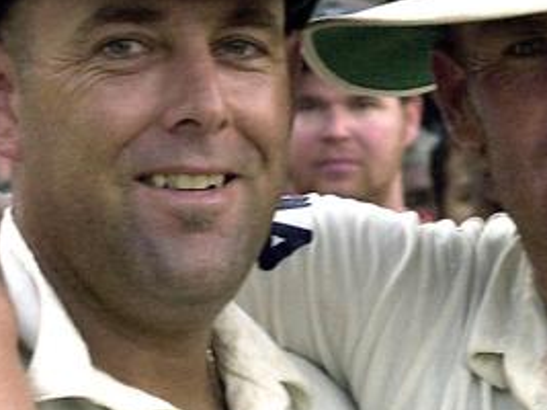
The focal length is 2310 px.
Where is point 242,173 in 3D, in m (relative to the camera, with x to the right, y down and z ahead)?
(-0.04, -0.04, 3.17)

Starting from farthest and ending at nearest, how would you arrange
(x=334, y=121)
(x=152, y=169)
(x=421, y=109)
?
(x=421, y=109), (x=334, y=121), (x=152, y=169)

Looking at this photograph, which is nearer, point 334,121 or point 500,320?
point 500,320

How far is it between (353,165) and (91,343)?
3.56 metres

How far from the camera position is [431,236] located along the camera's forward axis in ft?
12.1

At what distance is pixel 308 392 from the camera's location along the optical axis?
3.39 metres

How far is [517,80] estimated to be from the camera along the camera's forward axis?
335 centimetres

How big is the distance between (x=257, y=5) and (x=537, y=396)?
0.70 meters

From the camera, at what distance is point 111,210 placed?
3133mm

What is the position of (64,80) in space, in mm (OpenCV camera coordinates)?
(-280, -166, 3137)

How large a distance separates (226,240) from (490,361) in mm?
512

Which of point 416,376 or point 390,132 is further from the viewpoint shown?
point 390,132

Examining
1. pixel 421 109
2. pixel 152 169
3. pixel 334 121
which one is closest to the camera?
pixel 152 169

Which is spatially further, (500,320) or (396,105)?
(396,105)

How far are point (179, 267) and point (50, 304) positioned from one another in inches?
7.2

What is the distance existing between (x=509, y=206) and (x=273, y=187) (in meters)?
0.39

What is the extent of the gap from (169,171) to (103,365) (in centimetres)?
30

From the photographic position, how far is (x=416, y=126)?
24.5ft

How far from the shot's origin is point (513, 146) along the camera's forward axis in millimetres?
3354

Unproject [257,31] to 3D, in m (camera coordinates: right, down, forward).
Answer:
(-0.02, -0.24, 3.20)

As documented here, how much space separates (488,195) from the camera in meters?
5.91

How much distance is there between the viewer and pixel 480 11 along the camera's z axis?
3.24m

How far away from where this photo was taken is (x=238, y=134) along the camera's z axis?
3166 millimetres
